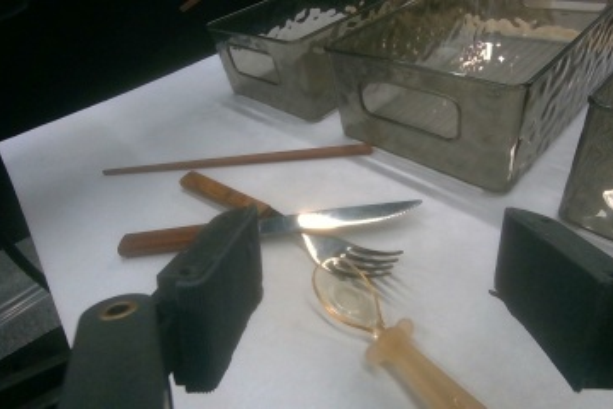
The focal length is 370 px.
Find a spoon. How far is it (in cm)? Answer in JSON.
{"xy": [346, 293], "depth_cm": 20.5}
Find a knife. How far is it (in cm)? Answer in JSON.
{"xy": [166, 241], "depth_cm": 24.5}
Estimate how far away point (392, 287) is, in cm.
20.4
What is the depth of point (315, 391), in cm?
16.9
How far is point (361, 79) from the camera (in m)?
0.265
